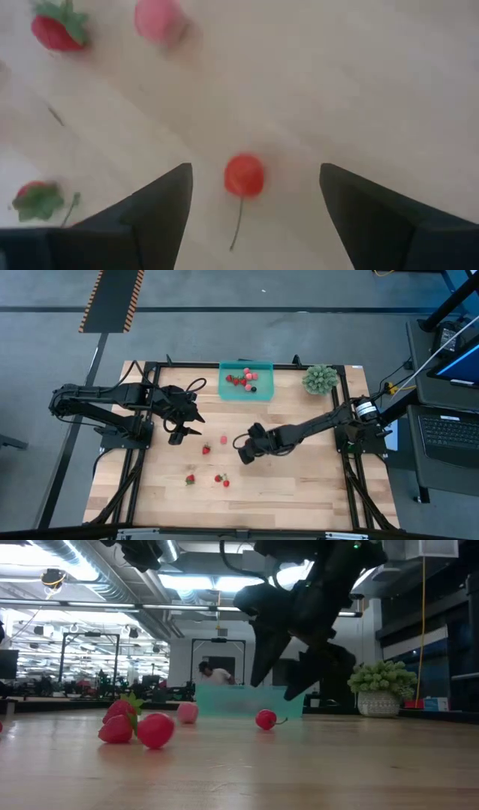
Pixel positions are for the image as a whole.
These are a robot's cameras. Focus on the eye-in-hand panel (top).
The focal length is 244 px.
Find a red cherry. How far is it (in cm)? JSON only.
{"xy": [245, 175], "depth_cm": 13.8}
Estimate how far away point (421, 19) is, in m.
0.137
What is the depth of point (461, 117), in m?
0.129
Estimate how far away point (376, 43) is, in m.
0.143
